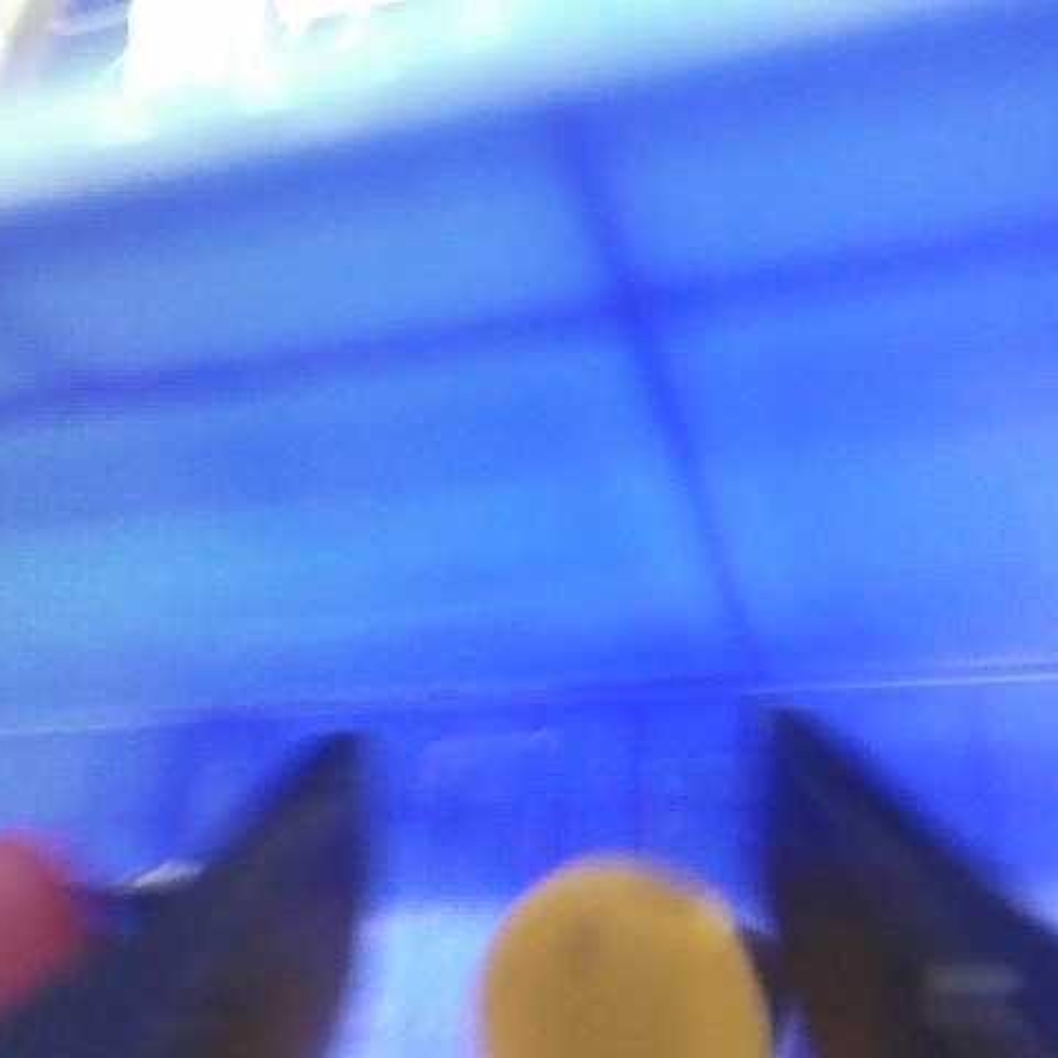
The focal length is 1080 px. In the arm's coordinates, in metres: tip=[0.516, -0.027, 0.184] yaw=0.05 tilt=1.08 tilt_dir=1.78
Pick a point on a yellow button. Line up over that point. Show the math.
Yellow button: pixel (622, 970)
Going straight down, the gripper lands at: (622, 884)
Error right in the image ≈ 0.000 m
Error up in the image ≈ -0.010 m
Image right, in the arm's axes = (cos(yaw), sin(yaw)) = (cos(0.05), sin(0.05)) = (0.999, 0.050)
Image up, in the arm's axes = (-sin(yaw), cos(yaw)) = (-0.050, 0.999)
Move = error right × image right + error up × image up = 0.000 × (0.999, 0.050) + (-0.010) × (-0.050, 0.999) = (0.001, -0.010) m
Goal = tip + move = (0.516, -0.027) + (0.001, -0.010) = (0.517, -0.037) m
Length of the move = √(0.001² + (-0.010)²) = 0.010 m
Already lined up (within 0.02 m)? 0.010 < 0.02, so yes
